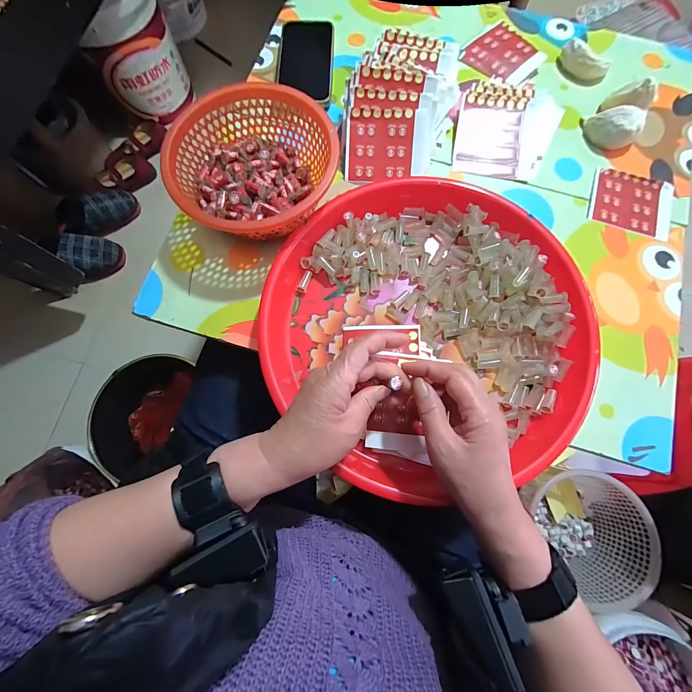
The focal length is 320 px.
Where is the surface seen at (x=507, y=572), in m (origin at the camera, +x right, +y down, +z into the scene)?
(0.112, 0.157, 0.220)

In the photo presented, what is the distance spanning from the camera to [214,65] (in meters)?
1.274

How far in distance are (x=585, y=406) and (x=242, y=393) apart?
0.364m

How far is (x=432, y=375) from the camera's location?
0.259m

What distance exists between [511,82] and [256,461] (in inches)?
22.14

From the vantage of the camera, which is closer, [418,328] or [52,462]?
[418,328]

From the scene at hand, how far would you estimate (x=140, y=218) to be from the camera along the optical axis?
1012 millimetres

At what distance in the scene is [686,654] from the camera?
0.548m

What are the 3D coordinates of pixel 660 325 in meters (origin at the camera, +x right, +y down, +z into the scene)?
(0.357, -0.024, 0.360)

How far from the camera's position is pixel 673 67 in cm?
45.8

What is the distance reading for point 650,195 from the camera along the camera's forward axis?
40.0cm

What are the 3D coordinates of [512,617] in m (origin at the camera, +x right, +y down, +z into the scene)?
(0.110, 0.180, 0.210)

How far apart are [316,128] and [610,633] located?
3.001 ft

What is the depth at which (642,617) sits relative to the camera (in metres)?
0.546

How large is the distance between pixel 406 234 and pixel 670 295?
0.316 m

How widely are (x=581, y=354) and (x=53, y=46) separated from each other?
1.054 metres

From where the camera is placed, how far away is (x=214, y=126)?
362 mm

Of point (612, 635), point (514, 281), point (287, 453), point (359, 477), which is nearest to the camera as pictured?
point (287, 453)

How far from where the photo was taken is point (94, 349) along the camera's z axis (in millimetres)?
943

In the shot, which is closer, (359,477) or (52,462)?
(359,477)

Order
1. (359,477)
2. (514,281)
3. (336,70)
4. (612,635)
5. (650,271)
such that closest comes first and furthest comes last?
(359,477)
(514,281)
(650,271)
(336,70)
(612,635)

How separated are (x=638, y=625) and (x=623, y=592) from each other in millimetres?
49

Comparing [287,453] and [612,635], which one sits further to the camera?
[612,635]
